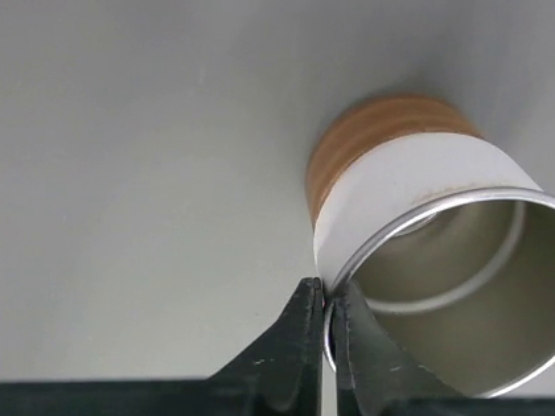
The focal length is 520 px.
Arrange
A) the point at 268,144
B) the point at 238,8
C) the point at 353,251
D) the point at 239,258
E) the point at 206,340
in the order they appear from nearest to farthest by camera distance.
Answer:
1. the point at 353,251
2. the point at 238,8
3. the point at 268,144
4. the point at 239,258
5. the point at 206,340

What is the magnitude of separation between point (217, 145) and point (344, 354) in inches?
4.68

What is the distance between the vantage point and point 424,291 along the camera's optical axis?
181 mm

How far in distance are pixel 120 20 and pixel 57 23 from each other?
0.76 inches

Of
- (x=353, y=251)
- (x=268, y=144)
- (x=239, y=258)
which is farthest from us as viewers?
(x=239, y=258)

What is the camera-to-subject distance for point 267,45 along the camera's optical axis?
175 mm

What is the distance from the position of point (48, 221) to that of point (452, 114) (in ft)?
0.512

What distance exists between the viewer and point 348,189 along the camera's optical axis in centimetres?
15.0

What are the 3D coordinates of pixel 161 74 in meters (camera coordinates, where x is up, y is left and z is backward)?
(0.044, 0.038, -0.178)

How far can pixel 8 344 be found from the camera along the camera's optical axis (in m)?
0.236

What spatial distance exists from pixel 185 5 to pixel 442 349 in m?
0.137

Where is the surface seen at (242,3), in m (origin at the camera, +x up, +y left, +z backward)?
(0.065, 0.011, -0.168)

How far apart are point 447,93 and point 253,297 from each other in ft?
0.389

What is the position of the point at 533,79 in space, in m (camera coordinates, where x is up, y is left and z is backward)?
(0.048, -0.095, -0.184)

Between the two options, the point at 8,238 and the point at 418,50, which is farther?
the point at 8,238

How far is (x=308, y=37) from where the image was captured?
0.174 meters

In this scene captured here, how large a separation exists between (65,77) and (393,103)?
0.110m

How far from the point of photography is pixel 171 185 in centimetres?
20.0

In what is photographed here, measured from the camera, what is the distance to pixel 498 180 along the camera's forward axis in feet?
0.406

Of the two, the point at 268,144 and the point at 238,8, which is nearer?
the point at 238,8

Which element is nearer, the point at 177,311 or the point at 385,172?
the point at 385,172

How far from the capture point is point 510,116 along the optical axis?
0.629 feet

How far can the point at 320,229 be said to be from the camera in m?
0.154
